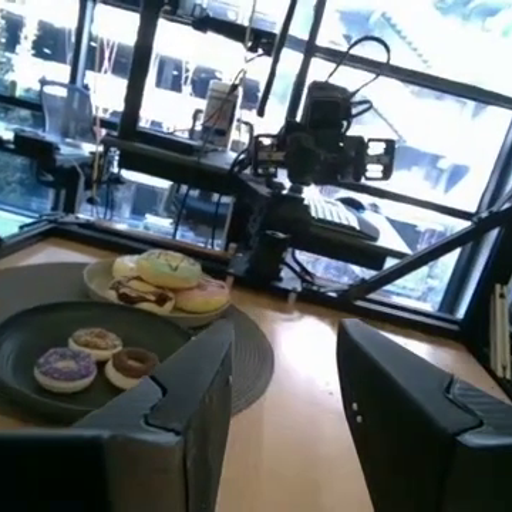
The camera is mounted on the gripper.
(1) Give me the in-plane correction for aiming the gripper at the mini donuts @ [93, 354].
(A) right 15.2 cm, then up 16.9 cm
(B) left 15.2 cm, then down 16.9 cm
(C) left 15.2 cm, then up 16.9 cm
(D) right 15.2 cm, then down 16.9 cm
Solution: (B)
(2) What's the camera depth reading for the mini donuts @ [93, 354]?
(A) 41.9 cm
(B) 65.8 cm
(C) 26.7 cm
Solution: (A)
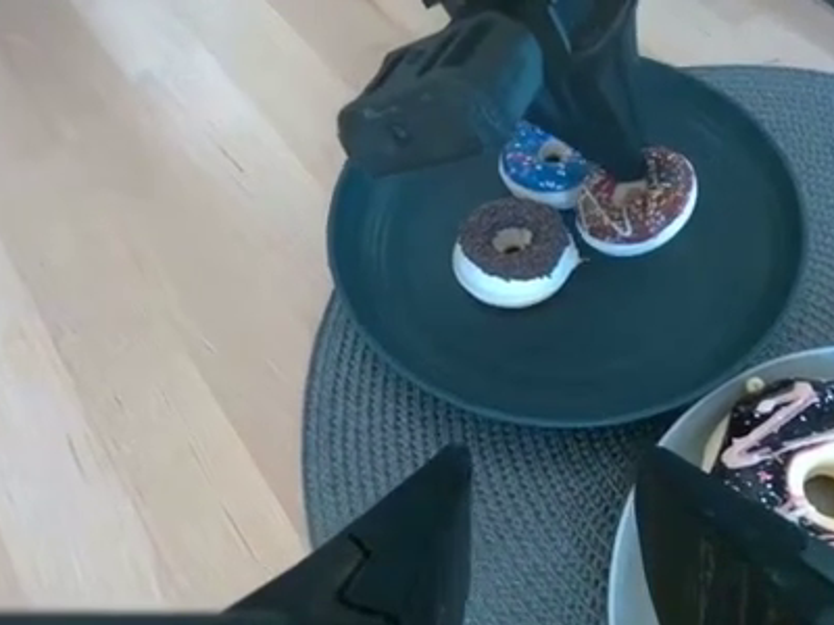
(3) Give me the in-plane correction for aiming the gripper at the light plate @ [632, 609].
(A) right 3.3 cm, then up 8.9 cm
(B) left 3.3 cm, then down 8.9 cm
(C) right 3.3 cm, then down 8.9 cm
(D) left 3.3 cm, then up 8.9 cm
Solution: (C)
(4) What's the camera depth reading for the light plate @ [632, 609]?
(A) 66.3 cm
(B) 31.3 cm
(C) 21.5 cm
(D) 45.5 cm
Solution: (C)
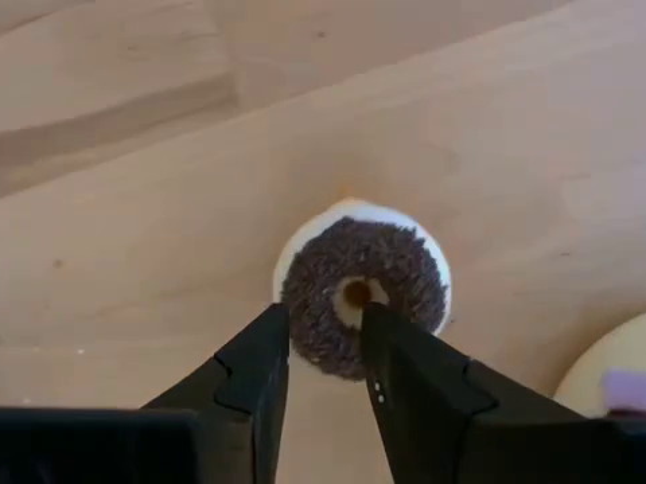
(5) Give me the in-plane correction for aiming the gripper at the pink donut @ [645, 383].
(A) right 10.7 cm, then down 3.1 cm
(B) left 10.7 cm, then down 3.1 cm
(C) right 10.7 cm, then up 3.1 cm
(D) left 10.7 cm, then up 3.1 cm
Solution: (A)
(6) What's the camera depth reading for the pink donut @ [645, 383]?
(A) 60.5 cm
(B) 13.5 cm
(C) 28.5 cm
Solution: (B)
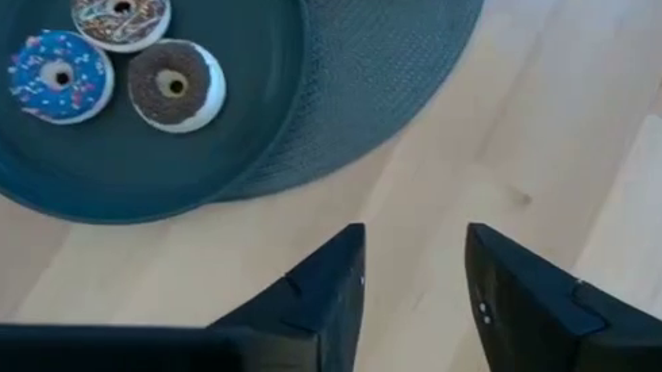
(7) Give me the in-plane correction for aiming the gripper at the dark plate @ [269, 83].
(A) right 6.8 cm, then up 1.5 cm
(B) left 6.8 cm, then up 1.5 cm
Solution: (B)
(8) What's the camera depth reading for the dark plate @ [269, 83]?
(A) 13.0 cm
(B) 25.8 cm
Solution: (B)
